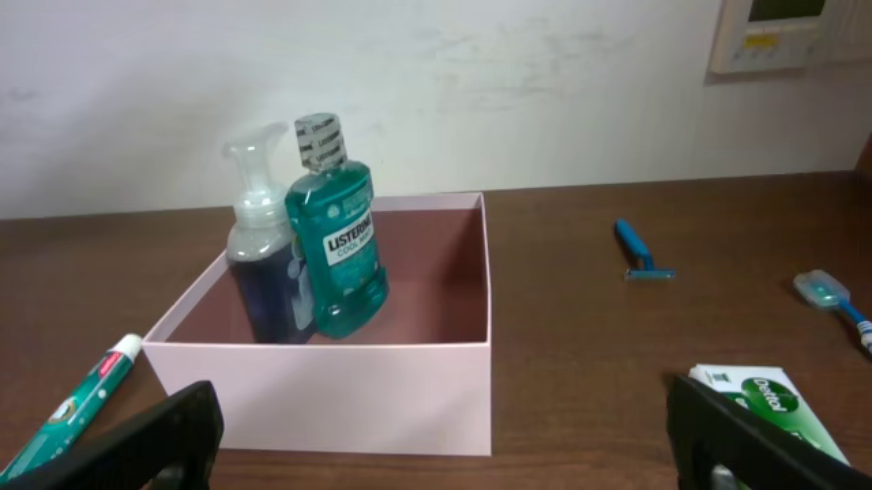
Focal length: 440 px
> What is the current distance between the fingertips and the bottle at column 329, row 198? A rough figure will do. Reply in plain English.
Distance from the claw tips to the bottle at column 329, row 198 is estimated at 239 millimetres.
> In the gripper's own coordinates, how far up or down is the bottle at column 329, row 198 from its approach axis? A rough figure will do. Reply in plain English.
In the gripper's own frame, the vertical correction needed to align with the bottle at column 329, row 198 is 29 millimetres down.
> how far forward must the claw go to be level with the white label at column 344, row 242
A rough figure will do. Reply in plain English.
The remaining forward travel before the fingers are even with the white label at column 344, row 242 is 232 millimetres.
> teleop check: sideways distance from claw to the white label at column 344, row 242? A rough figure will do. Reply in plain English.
Lining my fingers up with the white label at column 344, row 242 takes a sideways move of 68 millimetres to the left.
